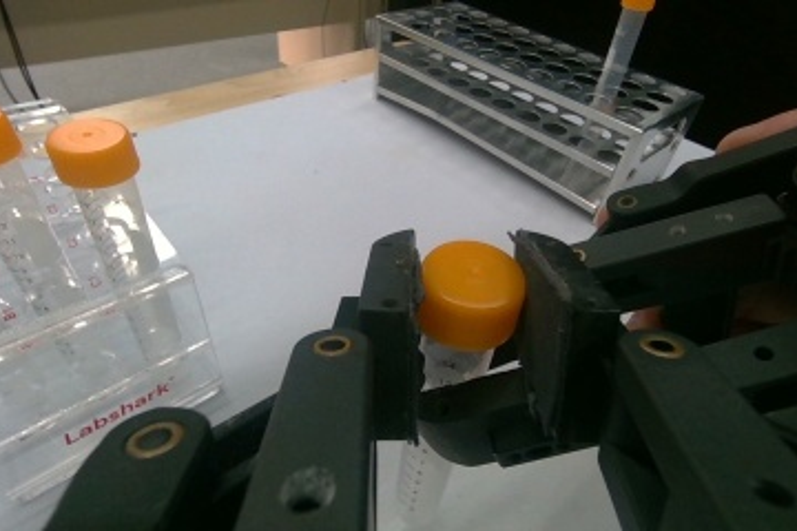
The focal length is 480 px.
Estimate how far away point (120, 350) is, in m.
0.164
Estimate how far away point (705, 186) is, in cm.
11.8
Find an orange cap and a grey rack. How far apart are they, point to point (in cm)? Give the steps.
Orange cap: at (472, 277), depth ≈ 9.7 cm
Grey rack: at (525, 111), depth ≈ 36.0 cm
Offset across the image ≈ 13.8 cm
Depth offset = 36.0 - 9.7 = 26.3 cm
Total distance = sqrt(offset across the image^2 + depth offset^2) = sqrt(13.8^2 + 26.3^2) = 29.7 cm
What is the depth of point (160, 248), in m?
0.174
